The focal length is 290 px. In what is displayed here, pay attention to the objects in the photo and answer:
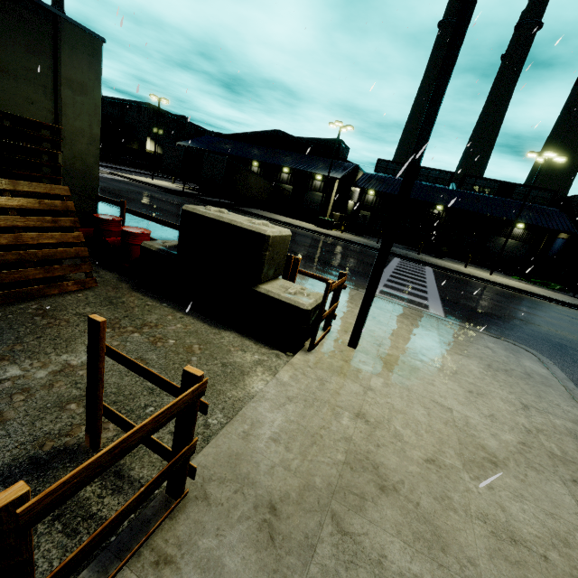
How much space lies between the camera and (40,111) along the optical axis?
6566 mm

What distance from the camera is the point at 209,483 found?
2.50m

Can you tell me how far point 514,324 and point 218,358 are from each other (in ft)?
40.4

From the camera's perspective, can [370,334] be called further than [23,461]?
Yes

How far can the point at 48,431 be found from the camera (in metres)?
2.76

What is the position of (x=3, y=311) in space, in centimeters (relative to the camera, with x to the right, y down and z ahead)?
(-431, 33, 436)

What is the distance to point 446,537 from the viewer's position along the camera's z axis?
2.54 metres

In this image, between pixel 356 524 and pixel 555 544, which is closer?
pixel 356 524

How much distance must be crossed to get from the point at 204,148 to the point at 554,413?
42407mm

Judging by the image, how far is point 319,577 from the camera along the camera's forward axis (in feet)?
6.75

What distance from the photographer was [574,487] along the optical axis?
3.48 metres

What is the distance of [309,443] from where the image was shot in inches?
124

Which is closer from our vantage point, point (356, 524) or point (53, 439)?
point (356, 524)

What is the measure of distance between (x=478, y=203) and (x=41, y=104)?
40.1 meters

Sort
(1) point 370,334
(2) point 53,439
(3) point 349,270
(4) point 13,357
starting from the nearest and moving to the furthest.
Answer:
(2) point 53,439, (4) point 13,357, (1) point 370,334, (3) point 349,270

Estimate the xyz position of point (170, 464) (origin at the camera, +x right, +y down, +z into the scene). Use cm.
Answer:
(-81, 119, 197)

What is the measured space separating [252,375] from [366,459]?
6.22ft

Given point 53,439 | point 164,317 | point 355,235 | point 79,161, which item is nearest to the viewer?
point 53,439

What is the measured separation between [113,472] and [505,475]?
13.8 feet

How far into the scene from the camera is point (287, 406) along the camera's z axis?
363cm

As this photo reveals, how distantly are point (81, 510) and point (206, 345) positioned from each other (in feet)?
8.76

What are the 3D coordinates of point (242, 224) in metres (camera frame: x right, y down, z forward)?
(-0.81, -1.13, 5.05)

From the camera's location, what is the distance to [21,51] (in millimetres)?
5984
